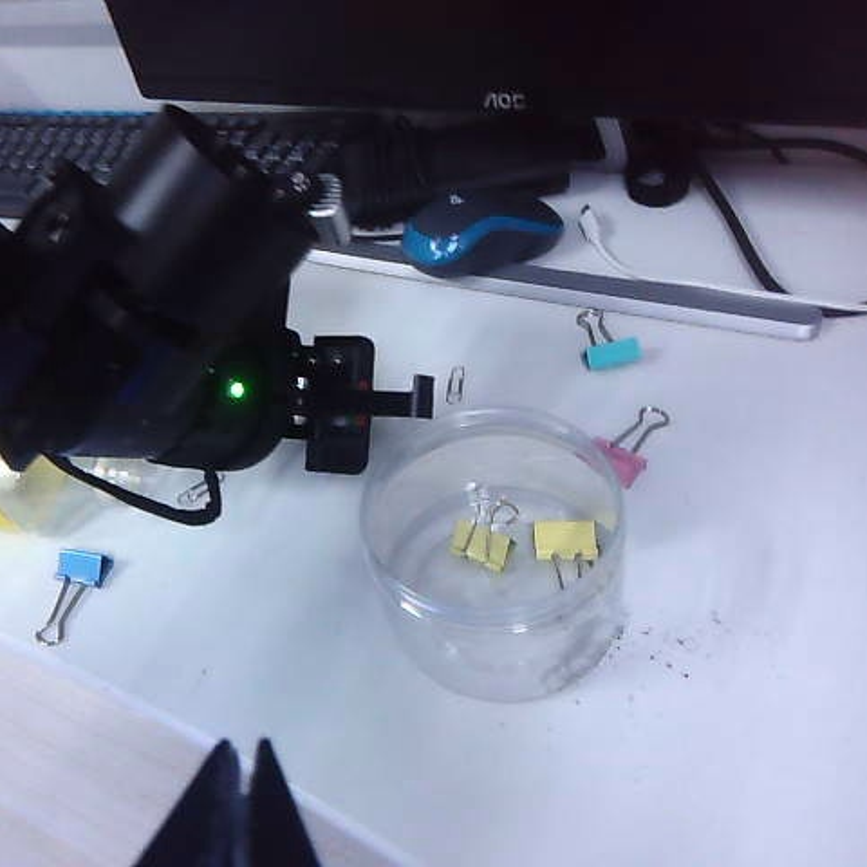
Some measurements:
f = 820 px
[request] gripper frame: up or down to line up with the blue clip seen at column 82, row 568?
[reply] down
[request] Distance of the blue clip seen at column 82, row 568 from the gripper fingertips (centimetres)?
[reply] 33.5
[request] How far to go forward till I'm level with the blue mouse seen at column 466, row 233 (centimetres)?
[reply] 39.7
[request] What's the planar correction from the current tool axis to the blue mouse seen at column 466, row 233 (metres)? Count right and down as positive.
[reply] (+0.081, +0.067)
